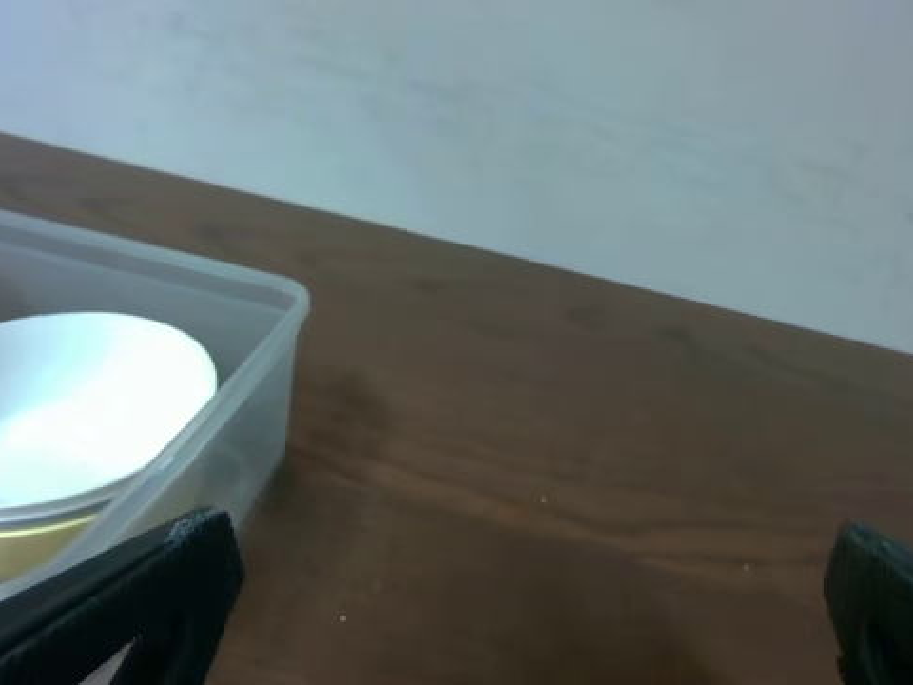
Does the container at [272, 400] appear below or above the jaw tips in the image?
In the image, the container at [272, 400] is above the jaw tips.

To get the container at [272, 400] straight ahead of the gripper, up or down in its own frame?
Move down.

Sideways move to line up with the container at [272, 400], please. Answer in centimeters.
Something like 11.8cm left.

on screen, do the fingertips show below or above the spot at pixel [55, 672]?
In the camera image, the fingertips are above the spot at pixel [55, 672].

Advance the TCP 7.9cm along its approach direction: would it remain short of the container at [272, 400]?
Yep

